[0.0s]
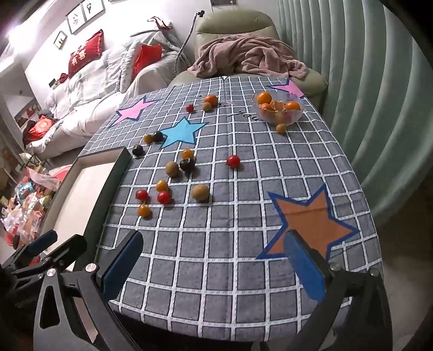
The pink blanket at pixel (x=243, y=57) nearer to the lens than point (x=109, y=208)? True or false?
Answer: false
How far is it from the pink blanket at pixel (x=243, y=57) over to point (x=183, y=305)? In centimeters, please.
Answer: 111.8 cm
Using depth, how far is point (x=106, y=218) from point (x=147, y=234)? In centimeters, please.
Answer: 10.7 cm
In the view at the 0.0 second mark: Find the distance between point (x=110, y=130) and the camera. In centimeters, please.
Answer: 48.7 cm
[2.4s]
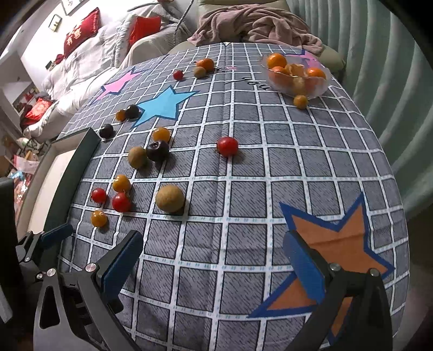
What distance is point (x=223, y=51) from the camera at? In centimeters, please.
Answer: 37.6 cm
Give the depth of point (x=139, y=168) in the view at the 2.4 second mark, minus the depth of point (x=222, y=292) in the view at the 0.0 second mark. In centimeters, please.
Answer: 2.6 cm
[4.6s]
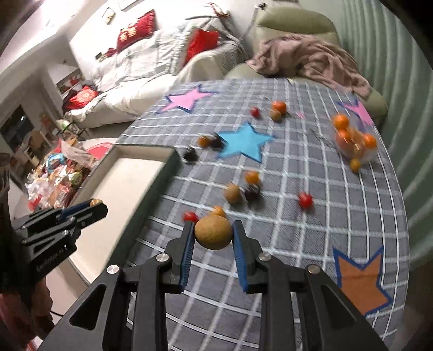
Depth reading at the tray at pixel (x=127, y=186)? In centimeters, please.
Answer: 31.2 cm
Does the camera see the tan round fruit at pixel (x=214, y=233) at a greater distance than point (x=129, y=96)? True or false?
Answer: false
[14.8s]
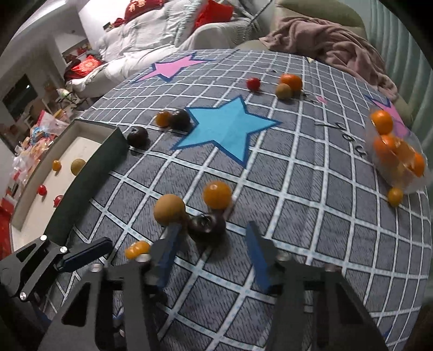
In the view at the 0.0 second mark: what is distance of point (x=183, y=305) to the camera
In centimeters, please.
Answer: 16.3 cm
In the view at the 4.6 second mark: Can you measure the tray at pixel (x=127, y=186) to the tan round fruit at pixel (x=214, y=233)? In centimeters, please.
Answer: 27.3 cm
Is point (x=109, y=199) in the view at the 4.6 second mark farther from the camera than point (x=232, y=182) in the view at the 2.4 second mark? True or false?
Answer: true
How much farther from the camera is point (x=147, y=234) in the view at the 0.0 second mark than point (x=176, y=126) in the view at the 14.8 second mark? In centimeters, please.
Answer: 3.9 cm
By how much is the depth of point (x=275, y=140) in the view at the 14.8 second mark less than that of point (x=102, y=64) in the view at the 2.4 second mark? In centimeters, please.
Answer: 91.5 cm
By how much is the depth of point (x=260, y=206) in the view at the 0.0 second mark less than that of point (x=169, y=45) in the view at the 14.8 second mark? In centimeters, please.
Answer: 70.6 cm
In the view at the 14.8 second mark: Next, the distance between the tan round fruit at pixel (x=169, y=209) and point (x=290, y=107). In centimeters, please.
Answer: 20.6 cm
